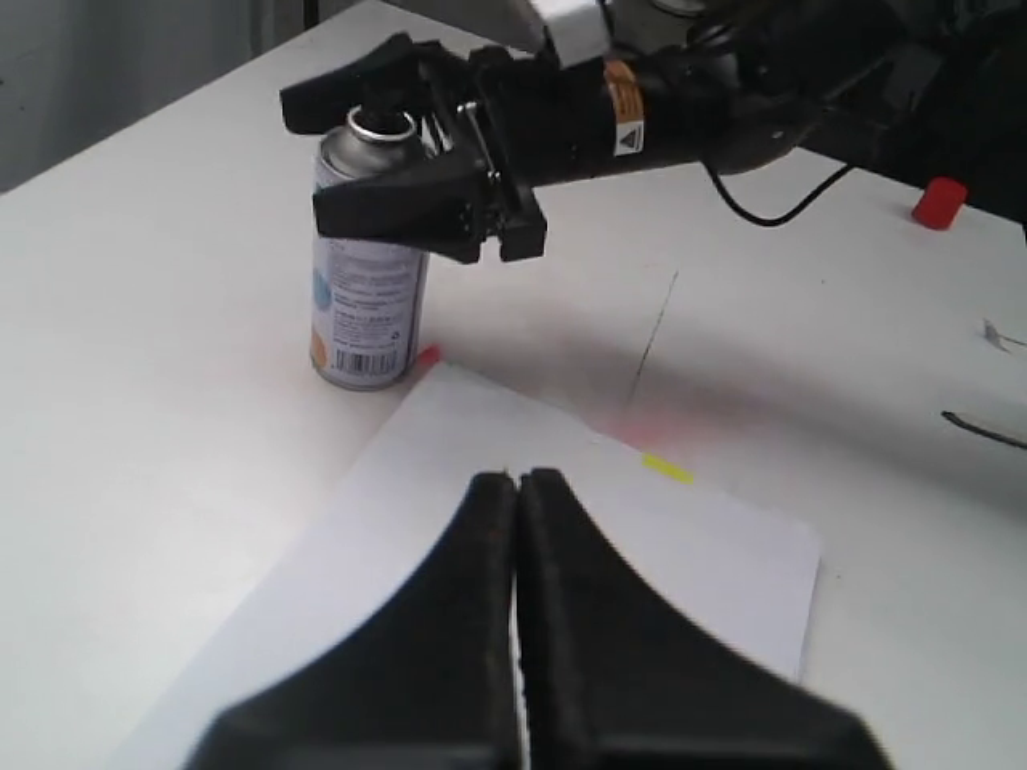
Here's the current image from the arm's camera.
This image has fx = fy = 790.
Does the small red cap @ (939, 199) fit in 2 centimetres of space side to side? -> no
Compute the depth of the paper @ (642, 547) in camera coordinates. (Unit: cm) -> The paper @ (642, 547) lies at roughly 40.0 centimetres from the camera.
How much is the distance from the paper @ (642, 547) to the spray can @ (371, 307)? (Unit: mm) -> As the crow flies, the paper @ (642, 547) to the spray can @ (371, 307) is 183 millimetres.
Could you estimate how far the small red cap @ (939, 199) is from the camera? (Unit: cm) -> The small red cap @ (939, 199) lies at roughly 72.1 centimetres from the camera.
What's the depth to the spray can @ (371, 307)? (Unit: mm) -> Looking through the camera, the spray can @ (371, 307) is about 397 millimetres away.
